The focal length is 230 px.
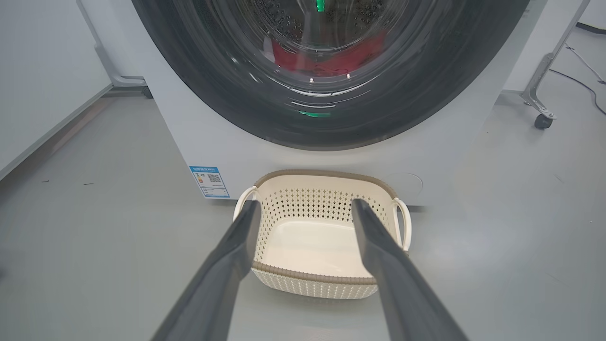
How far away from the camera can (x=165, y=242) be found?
537 millimetres

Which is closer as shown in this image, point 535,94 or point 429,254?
point 429,254

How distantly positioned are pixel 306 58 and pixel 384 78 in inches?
5.18

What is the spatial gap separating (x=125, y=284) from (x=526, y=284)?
82.5 cm

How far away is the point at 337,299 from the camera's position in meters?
0.434

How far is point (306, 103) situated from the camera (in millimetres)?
370

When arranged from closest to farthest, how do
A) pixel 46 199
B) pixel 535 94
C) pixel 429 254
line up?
pixel 429 254 → pixel 46 199 → pixel 535 94

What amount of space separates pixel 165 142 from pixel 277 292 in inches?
26.51

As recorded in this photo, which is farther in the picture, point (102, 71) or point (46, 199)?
point (102, 71)

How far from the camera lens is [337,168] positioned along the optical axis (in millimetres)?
485

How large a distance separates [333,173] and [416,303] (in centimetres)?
42.4

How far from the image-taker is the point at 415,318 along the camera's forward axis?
62 mm

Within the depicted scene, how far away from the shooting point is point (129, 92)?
1099mm

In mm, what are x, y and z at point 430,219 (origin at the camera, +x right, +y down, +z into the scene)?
(311, 93, 557)

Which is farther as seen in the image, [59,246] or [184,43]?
[59,246]

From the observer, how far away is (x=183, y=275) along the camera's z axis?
0.476 meters

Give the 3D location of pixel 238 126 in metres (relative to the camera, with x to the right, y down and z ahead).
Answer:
(-0.109, -0.093, 0.393)

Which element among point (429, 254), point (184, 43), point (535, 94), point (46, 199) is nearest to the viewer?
point (184, 43)

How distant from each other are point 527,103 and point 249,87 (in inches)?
47.15

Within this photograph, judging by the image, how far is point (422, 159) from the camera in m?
0.454

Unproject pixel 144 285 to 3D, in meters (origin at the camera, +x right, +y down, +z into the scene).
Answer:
(-0.327, 0.216, 0.465)

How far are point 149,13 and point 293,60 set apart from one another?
210 mm

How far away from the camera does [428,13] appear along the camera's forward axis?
296 mm
